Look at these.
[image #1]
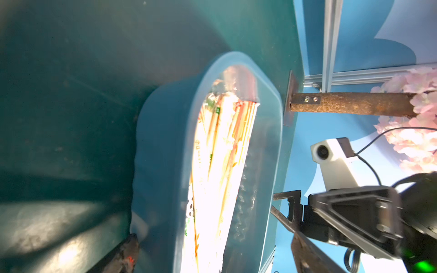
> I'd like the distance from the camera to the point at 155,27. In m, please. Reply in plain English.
Close to 0.105 m.
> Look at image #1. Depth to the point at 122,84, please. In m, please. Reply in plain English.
0.094 m.
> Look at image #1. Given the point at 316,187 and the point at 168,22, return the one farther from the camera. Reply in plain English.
The point at 316,187 is the more distant one.
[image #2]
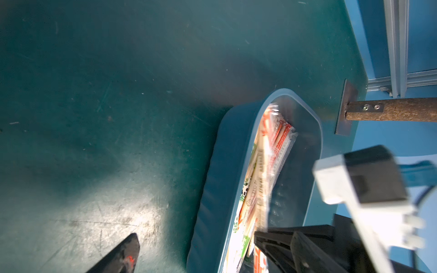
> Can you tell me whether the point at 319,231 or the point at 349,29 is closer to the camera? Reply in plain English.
The point at 319,231 is nearer the lens.
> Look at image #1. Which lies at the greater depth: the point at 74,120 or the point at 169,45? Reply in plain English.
The point at 169,45 is the farther one.
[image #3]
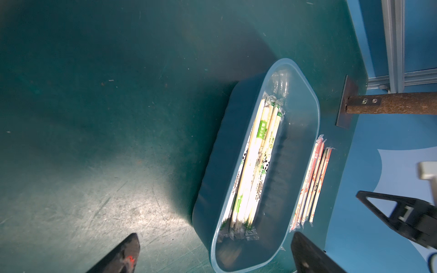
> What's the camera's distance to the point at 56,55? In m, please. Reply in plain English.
Close to 0.110 m.
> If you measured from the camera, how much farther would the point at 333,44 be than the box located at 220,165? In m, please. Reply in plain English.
0.199 m behind.
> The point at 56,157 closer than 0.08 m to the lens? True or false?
false
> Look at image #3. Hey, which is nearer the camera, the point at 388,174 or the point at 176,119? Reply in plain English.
The point at 176,119 sits closer.
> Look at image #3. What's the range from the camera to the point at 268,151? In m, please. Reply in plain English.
That's 0.268 m.
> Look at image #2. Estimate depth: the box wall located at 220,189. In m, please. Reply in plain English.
0.145 m from the camera.
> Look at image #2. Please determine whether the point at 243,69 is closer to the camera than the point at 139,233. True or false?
false
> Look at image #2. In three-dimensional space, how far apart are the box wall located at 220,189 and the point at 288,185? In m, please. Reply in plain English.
0.148 m
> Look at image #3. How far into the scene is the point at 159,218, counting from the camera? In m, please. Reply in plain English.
Its depth is about 0.179 m.
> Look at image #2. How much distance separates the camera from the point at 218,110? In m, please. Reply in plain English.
That's 0.177 m.
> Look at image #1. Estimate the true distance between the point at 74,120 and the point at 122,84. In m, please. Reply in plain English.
Just about 0.031 m.
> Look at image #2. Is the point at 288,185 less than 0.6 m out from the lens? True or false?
true
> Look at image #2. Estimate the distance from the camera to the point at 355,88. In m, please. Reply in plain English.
About 0.462 m from the camera.
